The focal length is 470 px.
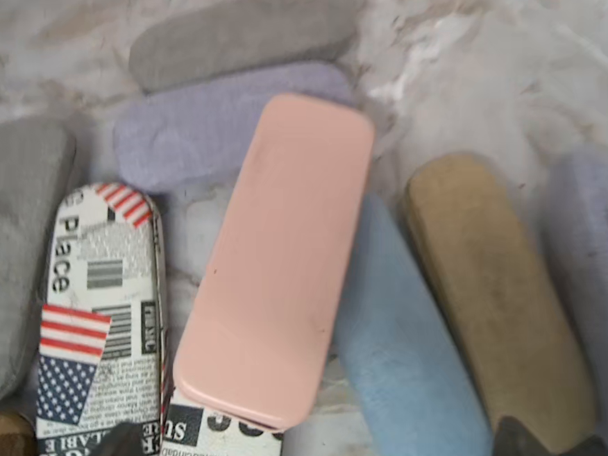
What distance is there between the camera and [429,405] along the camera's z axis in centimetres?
24.7

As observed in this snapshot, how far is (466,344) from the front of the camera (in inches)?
10.15

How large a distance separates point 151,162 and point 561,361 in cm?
25.6

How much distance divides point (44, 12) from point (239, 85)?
0.191 meters

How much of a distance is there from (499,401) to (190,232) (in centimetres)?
20.3

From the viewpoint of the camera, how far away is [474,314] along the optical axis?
0.257 meters

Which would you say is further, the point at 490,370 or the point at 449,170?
the point at 449,170

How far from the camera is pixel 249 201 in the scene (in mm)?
248

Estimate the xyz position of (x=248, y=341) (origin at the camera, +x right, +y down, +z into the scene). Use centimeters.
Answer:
(-2.6, 4.9, 22.7)

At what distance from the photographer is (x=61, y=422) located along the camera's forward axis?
0.247 meters

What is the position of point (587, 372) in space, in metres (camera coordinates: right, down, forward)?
(0.150, 0.070, 0.249)

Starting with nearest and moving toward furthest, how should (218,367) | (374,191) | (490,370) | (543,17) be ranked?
(218,367), (490,370), (374,191), (543,17)

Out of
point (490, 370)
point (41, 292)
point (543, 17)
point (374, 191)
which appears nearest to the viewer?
point (490, 370)

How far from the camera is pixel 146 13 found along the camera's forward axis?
36.2cm

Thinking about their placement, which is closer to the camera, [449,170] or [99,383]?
[99,383]

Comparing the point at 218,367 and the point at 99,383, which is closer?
the point at 218,367

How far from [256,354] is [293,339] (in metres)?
0.018

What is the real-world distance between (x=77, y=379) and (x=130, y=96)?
184 mm

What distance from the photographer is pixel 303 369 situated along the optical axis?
22.6 centimetres

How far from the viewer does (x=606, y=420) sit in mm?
240

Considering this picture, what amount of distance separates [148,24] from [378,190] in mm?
219

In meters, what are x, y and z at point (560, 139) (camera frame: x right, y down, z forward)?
(0.183, -0.059, 0.322)

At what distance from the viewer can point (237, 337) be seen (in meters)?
0.228
